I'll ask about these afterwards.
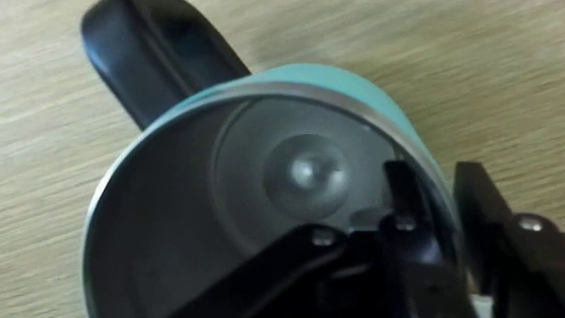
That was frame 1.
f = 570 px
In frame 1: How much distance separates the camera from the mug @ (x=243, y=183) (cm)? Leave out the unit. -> 20.7
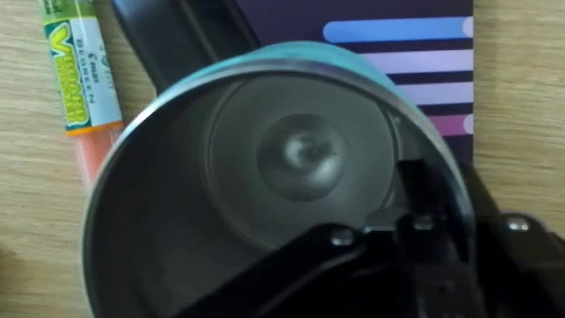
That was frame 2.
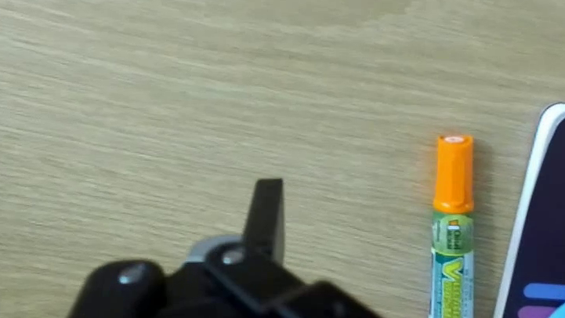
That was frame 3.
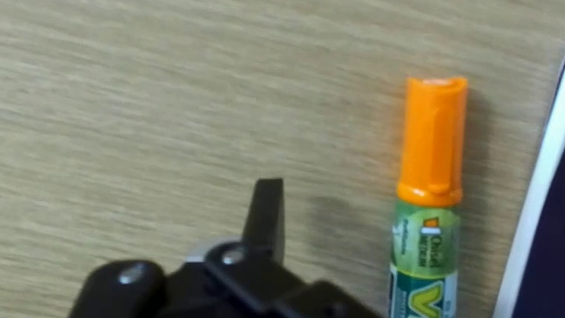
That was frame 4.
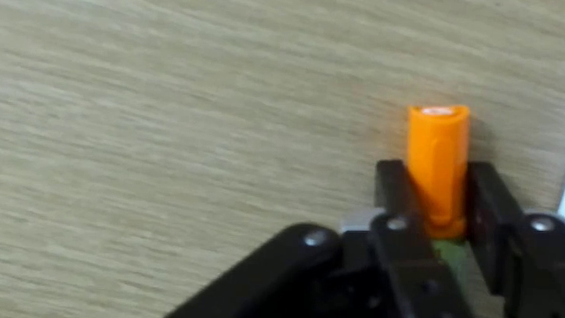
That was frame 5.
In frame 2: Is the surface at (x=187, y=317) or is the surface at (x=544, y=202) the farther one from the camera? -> surface at (x=544, y=202)
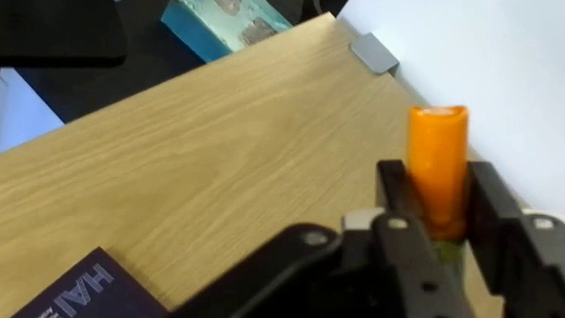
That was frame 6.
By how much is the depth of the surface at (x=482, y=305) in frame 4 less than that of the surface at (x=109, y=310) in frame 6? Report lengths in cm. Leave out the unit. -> 20.1
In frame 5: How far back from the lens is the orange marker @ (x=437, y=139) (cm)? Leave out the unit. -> 15.3
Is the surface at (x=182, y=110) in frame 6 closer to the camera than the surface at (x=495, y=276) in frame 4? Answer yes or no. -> No
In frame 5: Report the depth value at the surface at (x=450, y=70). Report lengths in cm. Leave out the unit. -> 16.4
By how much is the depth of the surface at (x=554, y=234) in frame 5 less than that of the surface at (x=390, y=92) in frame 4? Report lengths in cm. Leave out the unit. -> 5.0
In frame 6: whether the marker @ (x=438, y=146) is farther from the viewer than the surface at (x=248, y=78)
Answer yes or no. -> No
